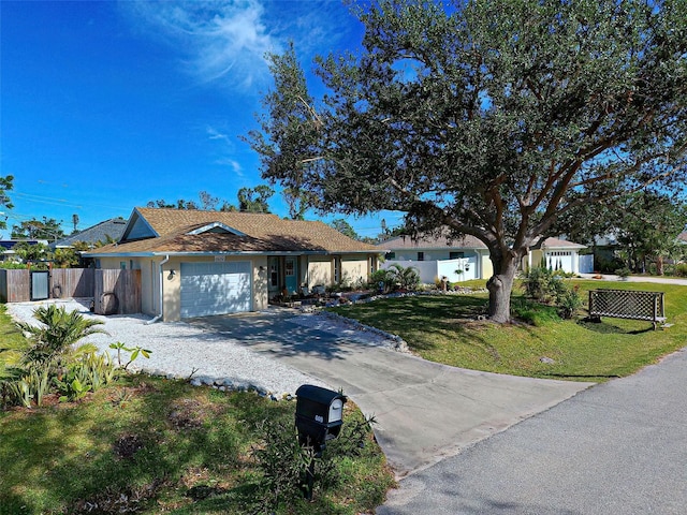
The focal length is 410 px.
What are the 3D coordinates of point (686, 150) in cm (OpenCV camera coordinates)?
(858, -267, 1016)

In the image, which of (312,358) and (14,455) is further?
(312,358)

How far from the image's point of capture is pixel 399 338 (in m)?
10.6

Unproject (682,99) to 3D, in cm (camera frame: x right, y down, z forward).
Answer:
(726, -339, 870)

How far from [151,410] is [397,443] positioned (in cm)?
326

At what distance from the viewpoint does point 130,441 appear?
4605 millimetres

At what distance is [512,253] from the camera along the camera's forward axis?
12938 millimetres

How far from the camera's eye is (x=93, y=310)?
50.5 feet

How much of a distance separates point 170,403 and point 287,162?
7393 millimetres

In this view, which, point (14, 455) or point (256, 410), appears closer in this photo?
point (14, 455)

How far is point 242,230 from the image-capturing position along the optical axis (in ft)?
64.4

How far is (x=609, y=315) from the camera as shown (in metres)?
15.1

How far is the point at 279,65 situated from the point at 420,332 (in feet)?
27.3

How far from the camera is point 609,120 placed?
981cm

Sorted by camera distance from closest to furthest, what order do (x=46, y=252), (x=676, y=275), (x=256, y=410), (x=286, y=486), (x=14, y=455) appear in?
(x=286, y=486) < (x=14, y=455) < (x=256, y=410) < (x=46, y=252) < (x=676, y=275)

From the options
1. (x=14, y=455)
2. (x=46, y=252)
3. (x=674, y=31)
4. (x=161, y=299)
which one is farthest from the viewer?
(x=46, y=252)

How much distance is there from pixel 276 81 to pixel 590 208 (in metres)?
10.8

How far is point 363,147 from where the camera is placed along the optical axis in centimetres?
1020

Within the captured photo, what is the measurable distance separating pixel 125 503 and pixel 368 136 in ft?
29.4

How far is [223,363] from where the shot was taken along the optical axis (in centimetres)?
824

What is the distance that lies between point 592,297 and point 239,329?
1332 centimetres

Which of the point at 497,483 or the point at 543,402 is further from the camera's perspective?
the point at 543,402

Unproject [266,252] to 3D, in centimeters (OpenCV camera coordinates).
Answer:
(-300, -19, 1588)
